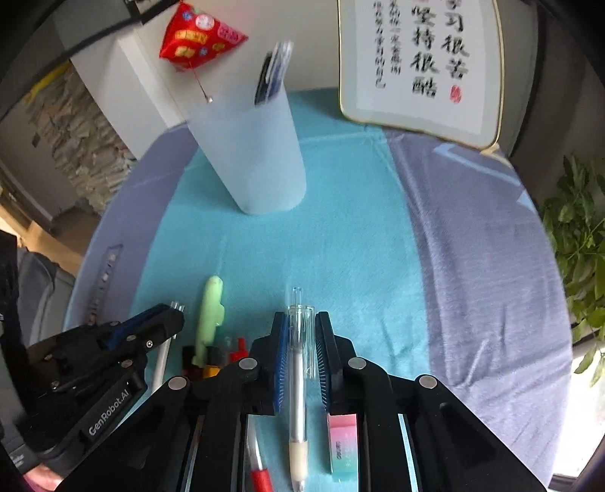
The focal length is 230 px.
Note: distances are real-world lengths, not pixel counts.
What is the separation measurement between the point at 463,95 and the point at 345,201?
0.187 meters

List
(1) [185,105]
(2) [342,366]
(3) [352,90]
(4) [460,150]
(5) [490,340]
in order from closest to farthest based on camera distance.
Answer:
(2) [342,366] → (5) [490,340] → (4) [460,150] → (3) [352,90] → (1) [185,105]

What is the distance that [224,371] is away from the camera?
0.071 meters

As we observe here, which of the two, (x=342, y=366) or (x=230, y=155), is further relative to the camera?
(x=230, y=155)

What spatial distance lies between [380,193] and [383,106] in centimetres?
12.2

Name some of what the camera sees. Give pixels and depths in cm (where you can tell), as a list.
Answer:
- cream grip [298, 459]: 9.2 cm
- pink-and-teal eraser [342, 442]: 9.5 cm
- plant [578, 242]
- red pen [261, 472]

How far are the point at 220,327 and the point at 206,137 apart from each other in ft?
0.422

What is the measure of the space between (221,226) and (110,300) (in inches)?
6.14

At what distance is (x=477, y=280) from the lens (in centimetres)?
12.8

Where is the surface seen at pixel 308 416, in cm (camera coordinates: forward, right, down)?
(11.4, 0.5, 9.2)

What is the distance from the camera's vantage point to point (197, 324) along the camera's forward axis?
0.147 metres

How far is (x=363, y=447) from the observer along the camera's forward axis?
0.151 feet

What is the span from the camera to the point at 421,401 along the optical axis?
56 millimetres

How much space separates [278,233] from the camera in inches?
7.17

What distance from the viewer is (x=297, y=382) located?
113mm

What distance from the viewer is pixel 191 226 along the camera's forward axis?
0.209m

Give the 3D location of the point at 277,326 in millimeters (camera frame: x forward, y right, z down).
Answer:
(106, -11, 32)

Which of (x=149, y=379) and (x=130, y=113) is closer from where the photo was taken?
(x=149, y=379)
